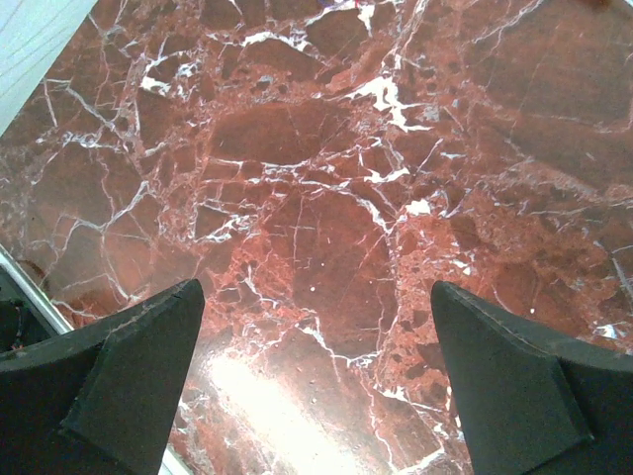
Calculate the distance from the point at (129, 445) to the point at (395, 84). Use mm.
377 mm.

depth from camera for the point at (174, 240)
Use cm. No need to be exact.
42 cm.

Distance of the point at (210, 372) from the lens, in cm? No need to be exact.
38 cm.

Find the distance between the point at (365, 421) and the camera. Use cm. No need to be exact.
32 cm.

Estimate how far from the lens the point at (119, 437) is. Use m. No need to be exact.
0.09 m.

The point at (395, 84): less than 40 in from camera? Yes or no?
Yes.

